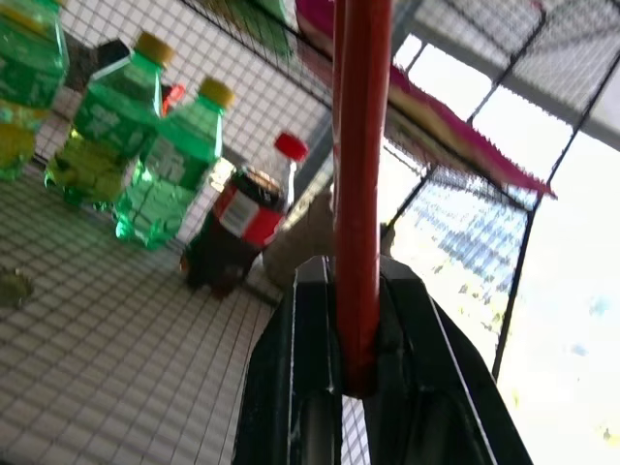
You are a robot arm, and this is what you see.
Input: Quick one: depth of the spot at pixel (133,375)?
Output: 21.3 centimeters
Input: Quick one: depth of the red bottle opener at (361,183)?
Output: 6.3 centimeters
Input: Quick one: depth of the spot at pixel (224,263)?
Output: 31.9 centimeters
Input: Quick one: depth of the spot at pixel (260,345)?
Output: 6.7 centimeters
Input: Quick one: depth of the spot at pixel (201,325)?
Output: 29.6 centimeters
